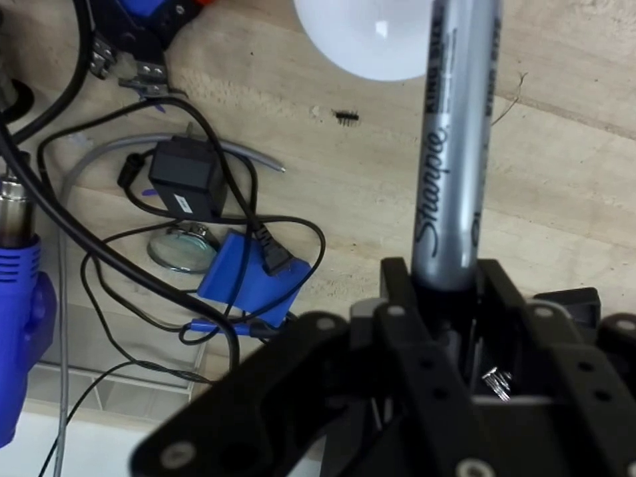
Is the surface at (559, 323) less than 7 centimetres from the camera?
no
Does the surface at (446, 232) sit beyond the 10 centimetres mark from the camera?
yes
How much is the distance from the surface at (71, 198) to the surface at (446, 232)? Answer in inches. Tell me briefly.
As the crow flies, the surface at (71, 198) to the surface at (446, 232) is 14.5 inches.
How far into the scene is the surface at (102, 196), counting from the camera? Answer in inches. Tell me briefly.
Relative to the camera, the surface at (102, 196) sits at a depth of 16.3 inches.
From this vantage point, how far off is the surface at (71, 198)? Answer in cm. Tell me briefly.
Looking through the camera, the surface at (71, 198) is about 42.1 centimetres away.
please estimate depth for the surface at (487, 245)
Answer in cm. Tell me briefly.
The surface at (487, 245) has a depth from the camera of 40.1 centimetres.
